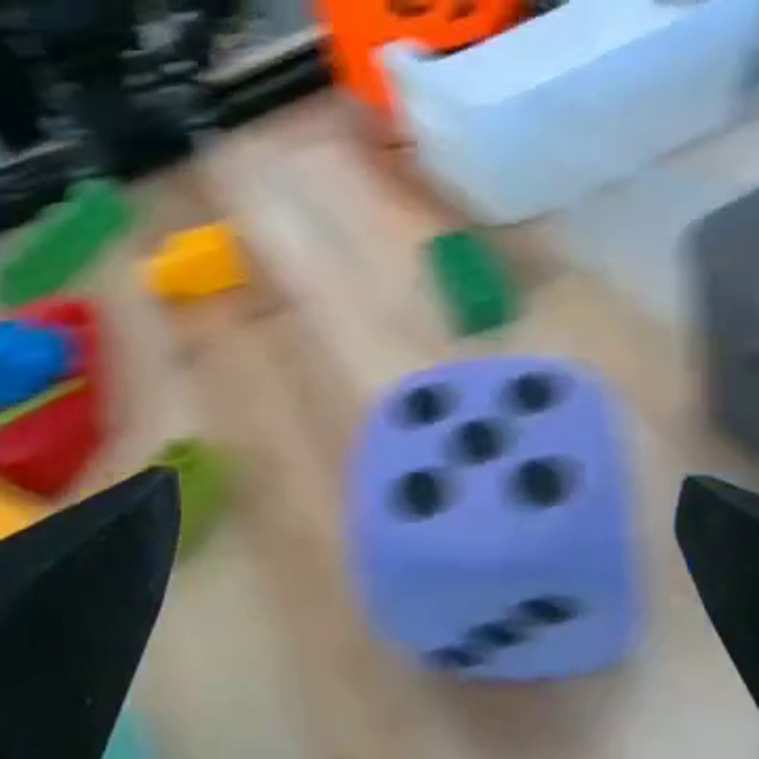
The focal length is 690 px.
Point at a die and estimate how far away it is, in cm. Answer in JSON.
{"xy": [490, 513], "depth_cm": 18.5}
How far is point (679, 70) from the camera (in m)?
0.374
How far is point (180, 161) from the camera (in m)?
0.595
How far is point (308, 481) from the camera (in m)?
0.310
